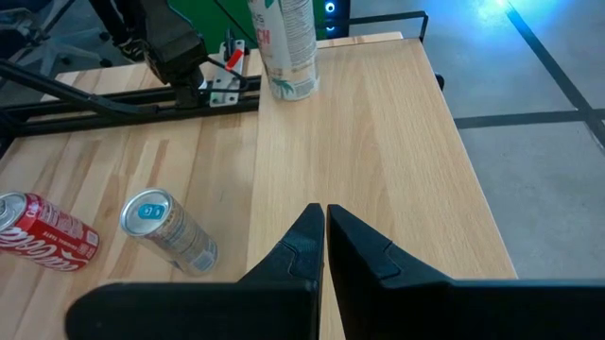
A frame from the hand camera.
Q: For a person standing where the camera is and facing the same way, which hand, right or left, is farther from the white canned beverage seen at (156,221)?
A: Right
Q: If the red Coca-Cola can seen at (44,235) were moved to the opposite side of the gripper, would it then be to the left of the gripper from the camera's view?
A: No
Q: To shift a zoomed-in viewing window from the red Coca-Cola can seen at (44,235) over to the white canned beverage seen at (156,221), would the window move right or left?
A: Right
